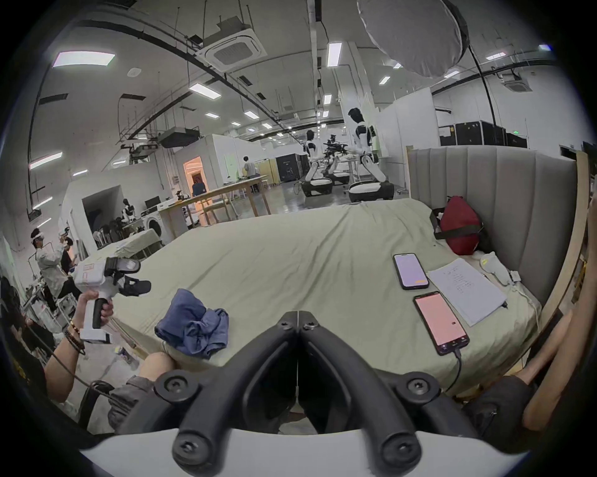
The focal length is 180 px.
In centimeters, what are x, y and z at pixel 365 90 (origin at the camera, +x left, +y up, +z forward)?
(-219.5, 486.2, 413.7)

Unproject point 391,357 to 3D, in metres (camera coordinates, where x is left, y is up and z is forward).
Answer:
(-0.169, -0.217, 0.245)

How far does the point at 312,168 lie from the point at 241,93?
3.709 m

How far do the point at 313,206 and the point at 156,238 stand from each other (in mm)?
2652

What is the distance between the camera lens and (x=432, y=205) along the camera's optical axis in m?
0.769

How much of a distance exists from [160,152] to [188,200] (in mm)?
6727

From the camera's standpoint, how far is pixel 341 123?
7283 millimetres

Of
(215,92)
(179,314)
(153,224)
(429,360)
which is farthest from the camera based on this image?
(215,92)

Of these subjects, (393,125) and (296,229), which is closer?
(296,229)

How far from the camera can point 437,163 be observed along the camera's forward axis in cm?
63.5

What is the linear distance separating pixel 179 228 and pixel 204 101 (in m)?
7.117

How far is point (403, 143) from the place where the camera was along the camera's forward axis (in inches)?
99.54

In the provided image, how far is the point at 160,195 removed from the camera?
6.193 m

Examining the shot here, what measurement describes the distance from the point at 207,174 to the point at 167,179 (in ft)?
6.530

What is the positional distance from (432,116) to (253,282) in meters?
2.920

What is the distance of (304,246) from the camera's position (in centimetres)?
72.8

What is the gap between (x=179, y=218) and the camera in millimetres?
2711

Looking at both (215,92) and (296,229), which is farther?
(215,92)

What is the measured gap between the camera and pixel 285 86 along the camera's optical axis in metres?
6.170

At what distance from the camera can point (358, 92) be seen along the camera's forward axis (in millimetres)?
4274

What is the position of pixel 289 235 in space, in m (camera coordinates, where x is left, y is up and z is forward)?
(0.048, 0.015, 0.871)

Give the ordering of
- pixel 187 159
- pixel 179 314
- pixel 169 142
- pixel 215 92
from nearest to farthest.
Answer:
1. pixel 179 314
2. pixel 215 92
3. pixel 169 142
4. pixel 187 159
